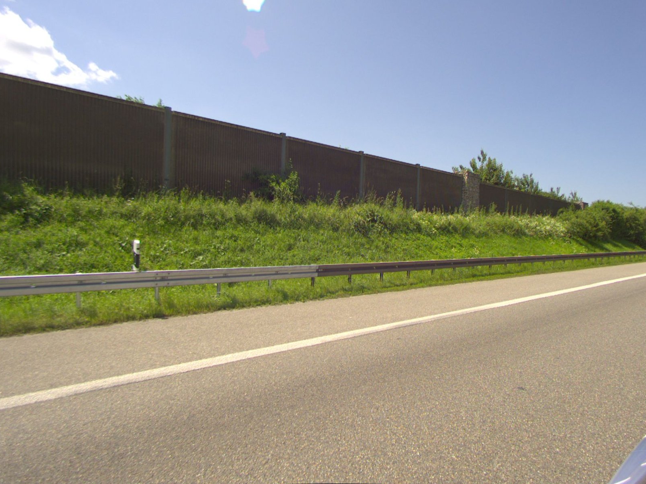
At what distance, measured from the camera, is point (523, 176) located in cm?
4249

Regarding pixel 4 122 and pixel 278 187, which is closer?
pixel 4 122

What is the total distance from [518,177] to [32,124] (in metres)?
34.9

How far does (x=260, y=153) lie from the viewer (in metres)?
16.9

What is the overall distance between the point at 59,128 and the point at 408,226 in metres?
14.6

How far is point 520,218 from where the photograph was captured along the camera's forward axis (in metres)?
28.0

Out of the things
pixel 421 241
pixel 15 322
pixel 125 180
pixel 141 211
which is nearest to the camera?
pixel 15 322

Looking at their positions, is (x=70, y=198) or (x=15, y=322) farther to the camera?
(x=70, y=198)

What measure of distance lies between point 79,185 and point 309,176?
30.2 feet

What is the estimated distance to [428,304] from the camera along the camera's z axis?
8892 mm

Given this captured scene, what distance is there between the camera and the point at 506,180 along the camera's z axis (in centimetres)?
3510

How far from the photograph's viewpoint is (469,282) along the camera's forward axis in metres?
13.5

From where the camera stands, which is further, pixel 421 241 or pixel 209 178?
pixel 421 241

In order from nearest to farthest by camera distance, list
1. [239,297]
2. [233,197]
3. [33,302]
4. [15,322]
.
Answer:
[15,322] → [33,302] → [239,297] → [233,197]

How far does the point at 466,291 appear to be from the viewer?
36.3ft

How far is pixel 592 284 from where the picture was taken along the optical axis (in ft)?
43.0

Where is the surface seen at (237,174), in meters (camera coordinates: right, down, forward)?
(-3.44, -2.62, 16.31)

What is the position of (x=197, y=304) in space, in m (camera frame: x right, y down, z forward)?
(-2.51, 1.21, 8.15)

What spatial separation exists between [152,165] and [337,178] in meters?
8.69

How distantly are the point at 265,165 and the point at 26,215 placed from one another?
8.70m

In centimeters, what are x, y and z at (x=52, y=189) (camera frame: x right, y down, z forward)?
(-783, -148, 1188)

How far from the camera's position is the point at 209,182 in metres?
15.6

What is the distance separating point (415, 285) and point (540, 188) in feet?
117
